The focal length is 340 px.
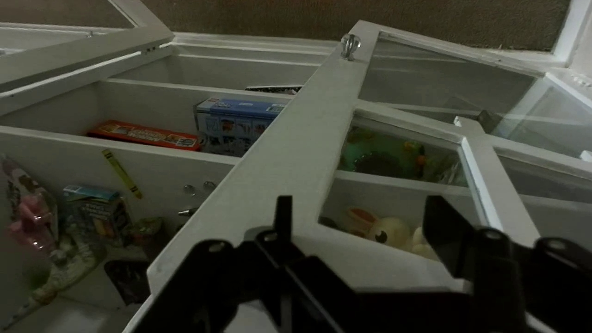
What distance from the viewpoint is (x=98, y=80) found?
2.562 ft

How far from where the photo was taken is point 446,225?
14.2cm

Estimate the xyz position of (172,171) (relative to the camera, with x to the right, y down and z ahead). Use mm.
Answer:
(-177, 3, 475)

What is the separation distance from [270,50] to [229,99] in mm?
332

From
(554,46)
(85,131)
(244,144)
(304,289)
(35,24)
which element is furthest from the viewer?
(35,24)

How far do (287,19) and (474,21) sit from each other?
1.685 ft

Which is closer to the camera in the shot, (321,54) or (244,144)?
(244,144)

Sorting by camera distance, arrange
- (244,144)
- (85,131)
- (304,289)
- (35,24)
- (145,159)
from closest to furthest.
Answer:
(304,289) → (145,159) → (244,144) → (85,131) → (35,24)

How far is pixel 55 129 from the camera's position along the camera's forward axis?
0.711 meters

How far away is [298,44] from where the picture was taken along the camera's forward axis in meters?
1.001

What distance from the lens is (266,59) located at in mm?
988

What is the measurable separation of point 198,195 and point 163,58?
702 millimetres

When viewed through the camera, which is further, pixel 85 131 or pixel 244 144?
pixel 85 131

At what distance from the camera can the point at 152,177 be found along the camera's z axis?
491 millimetres

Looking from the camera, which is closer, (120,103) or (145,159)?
(145,159)

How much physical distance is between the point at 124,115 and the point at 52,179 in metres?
0.308

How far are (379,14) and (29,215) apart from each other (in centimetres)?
92.3

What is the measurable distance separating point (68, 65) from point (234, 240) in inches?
29.38

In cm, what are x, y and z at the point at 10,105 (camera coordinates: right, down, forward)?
(-50.8, -11.2, 59.9)

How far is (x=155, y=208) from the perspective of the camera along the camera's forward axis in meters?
0.522

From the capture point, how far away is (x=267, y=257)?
110 millimetres

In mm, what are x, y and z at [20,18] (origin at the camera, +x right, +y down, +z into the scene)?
(-1026, -554, 1253)

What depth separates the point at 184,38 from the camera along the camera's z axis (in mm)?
1065
